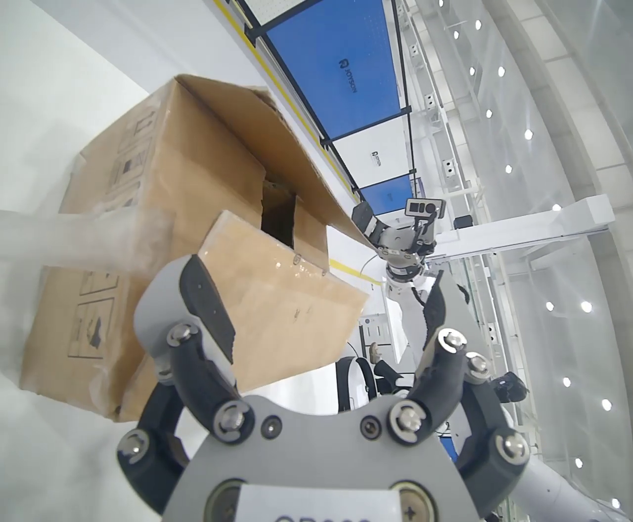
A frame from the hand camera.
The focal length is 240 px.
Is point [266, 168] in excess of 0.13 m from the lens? Yes
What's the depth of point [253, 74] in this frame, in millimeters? I'd say 1745 mm.
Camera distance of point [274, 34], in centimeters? Somewhere near 180.7 cm.
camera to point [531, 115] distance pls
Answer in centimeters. Approximately 631.5 cm.
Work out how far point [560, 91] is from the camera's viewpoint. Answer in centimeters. Approximately 518.3 cm.
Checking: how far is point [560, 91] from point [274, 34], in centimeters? roughly 758.0 cm
